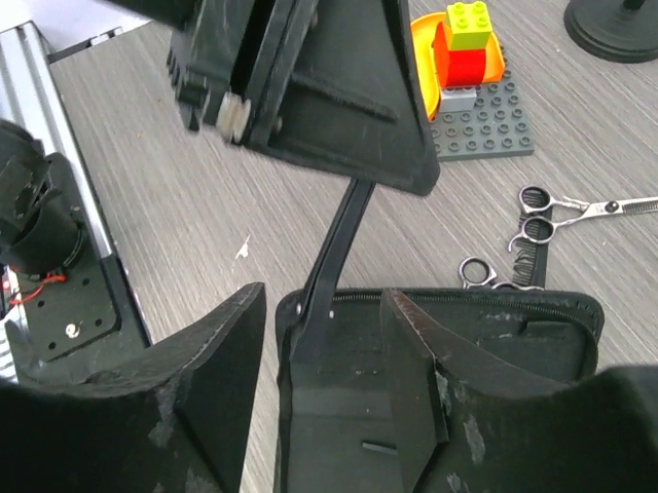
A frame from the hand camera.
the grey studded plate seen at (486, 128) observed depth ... 40.8cm
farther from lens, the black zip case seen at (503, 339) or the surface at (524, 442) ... The black zip case seen at (503, 339)
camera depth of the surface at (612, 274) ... 35.6cm
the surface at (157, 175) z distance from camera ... 42.5cm
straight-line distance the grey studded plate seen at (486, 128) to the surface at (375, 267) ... 16.8cm
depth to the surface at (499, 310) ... 28.5cm
